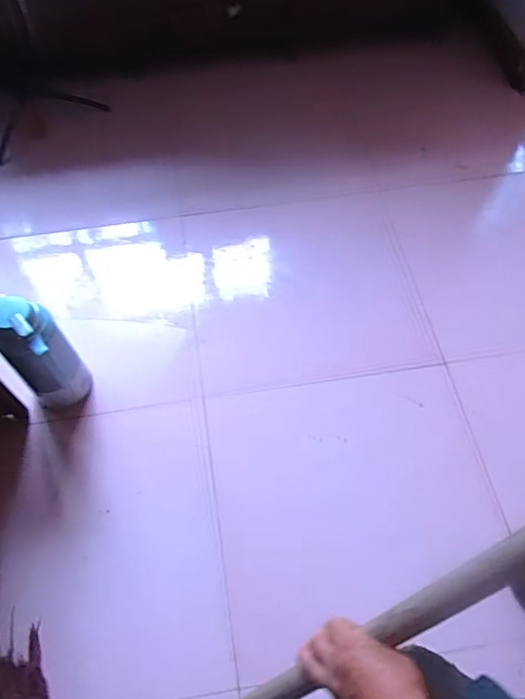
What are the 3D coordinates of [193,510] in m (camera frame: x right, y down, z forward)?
(-0.150, 0.353, 1.105)

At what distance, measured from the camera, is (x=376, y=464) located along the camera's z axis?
1.154 m

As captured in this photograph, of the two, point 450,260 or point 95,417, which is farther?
point 450,260

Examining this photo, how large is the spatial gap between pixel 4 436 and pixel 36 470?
3.93 inches

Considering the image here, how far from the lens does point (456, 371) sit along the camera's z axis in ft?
4.038

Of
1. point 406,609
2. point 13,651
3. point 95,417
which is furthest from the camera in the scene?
point 95,417

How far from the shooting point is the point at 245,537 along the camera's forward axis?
3.595 feet

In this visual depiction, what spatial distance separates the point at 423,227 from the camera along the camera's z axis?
1.544m

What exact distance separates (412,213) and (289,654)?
1204mm

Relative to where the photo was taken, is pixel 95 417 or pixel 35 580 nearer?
pixel 35 580

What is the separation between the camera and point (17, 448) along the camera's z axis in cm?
111.6

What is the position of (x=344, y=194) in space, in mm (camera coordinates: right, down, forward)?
(239, -450, 1520)

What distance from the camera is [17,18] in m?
1.624

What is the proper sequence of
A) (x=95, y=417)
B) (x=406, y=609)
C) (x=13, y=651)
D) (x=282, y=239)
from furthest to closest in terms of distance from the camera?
1. (x=282, y=239)
2. (x=95, y=417)
3. (x=13, y=651)
4. (x=406, y=609)

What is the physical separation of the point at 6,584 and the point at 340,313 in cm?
107.5

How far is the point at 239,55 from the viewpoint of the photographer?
6.201 feet

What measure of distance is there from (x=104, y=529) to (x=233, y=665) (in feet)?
1.231

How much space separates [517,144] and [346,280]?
795 mm

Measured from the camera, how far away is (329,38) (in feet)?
6.474

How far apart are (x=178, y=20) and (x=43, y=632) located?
1730 millimetres

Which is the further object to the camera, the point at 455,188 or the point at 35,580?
the point at 455,188

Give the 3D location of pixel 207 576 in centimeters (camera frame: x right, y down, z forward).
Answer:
(-11.5, 47.3, 104.8)

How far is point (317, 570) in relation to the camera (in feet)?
3.520
